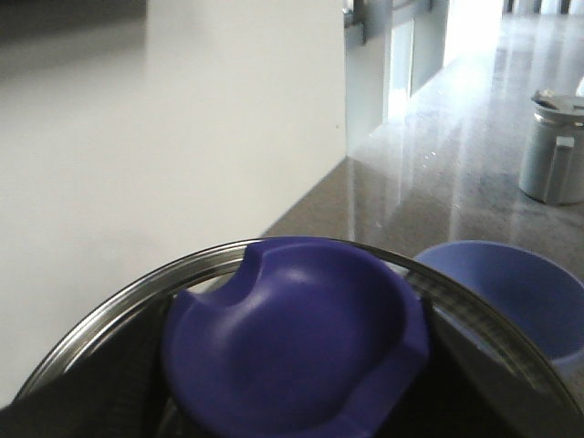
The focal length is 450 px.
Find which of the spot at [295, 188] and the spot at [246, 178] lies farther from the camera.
the spot at [295, 188]
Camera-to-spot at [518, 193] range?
25.4 inches
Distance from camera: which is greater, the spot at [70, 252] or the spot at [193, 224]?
the spot at [193, 224]
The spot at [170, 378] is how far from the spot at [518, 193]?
25.9 inches
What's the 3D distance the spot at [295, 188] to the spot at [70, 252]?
14.0 inches
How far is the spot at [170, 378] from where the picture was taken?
3.5 inches
